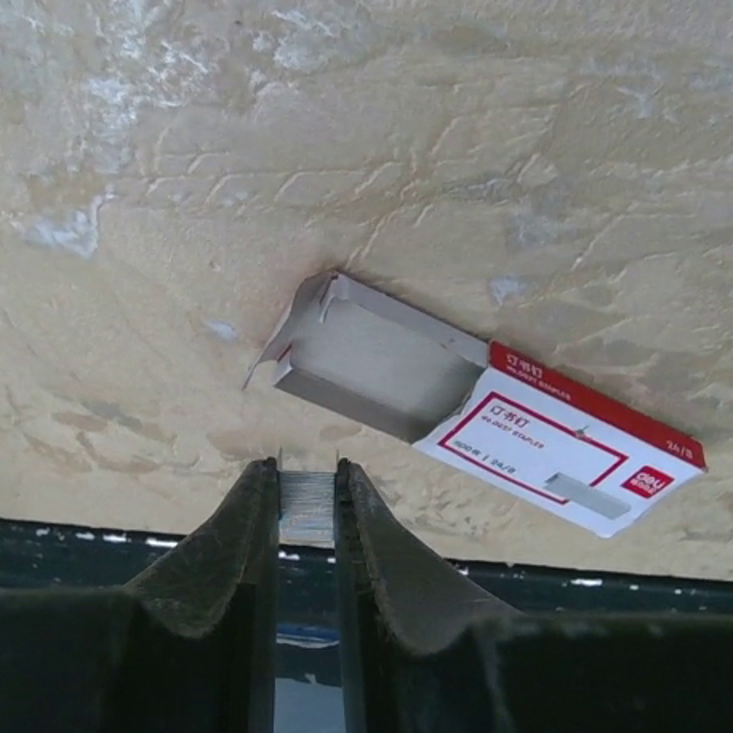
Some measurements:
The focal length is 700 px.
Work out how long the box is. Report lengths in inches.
4.5 inches

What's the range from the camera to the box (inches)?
7.2 inches

